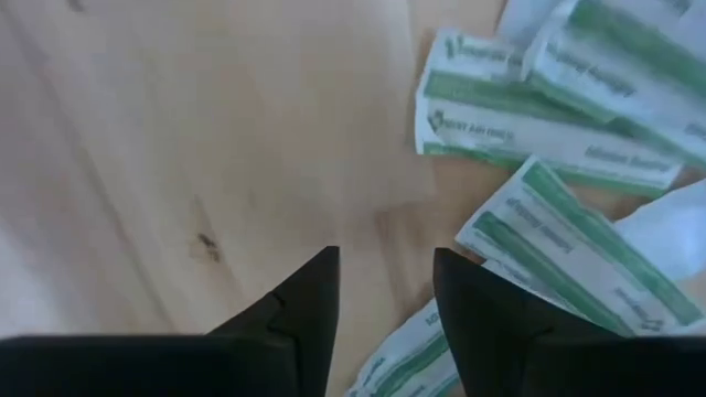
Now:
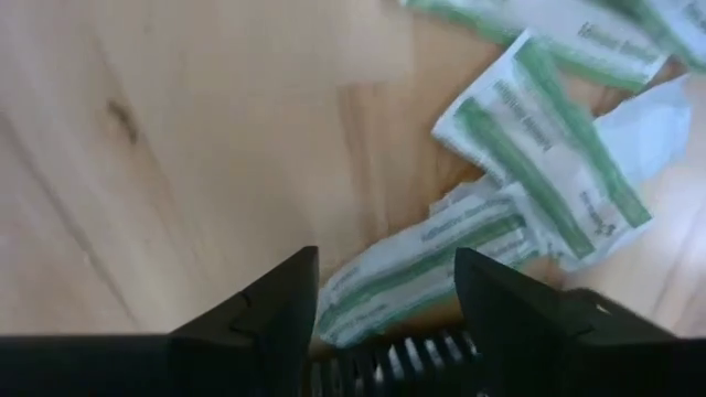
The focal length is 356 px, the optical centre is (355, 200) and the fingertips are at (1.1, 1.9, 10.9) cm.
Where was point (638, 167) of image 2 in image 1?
[675, 264]
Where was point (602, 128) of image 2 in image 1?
[625, 230]
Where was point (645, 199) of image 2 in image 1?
[691, 296]
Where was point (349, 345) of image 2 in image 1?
out of view
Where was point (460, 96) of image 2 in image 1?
[478, 210]
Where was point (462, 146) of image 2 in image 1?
[485, 250]
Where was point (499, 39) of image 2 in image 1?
[509, 166]
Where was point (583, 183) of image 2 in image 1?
[614, 280]
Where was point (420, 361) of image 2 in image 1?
out of view
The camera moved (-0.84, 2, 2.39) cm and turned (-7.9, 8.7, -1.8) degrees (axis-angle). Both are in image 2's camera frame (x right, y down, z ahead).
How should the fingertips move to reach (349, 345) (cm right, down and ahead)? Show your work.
Match in image 1: out of view, so can't triangulate
Depth ≈ 14.0 cm
Right of the camera = (x - centre x) × depth / focal length = (349 - 355) × 14.0 / 356 = -0.2 cm
Down from the camera = (y - centre y) × depth / focal length = (345 - 200) × 14.0 / 356 = 5.7 cm
From the fingertips = (right, down, depth) - fingertips = (-0.2, 5.7, 14.0) - (1.1, 1.9, 10.9) = (-1.3, 3.8, 3.1) cm
Would closing now pinch that exact spot? no
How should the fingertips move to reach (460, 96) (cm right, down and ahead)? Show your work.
Match in image 1: (478, 210)
Lens distortion: small
Corrected for the turn = (478, 210) rotated by (7.9, -8.7, 1.8) degrees = (421, 164)
Shift in y = 164 - 96 = 68 px
Pixels from centre = 164 - 200 = -36 px
Depth = (focal length × move down - pixels from centre × move ahead) / shift = (356 × 2 - (-36) × 2.39) / 68 = (712 - (-86.04)) / 68 = 798.04 / 68 = 11.7 cm
Right of the camera = (x - centre x) × depth / focal length = (460 - 355) × 11.7 / 356 = 3.5 cm
Down from the camera = (y - centre y) × depth / focal length = (96 - 200) × 11.7 / 356 = -3.4 cm
From the fingertips = (right, down, depth) - fingertips = (3.5, -3.4, 11.7) - (1.1, 1.9, 10.9) = (2.4, -5.3, 0.8) cm
Would closing now pinch that exact spot? no
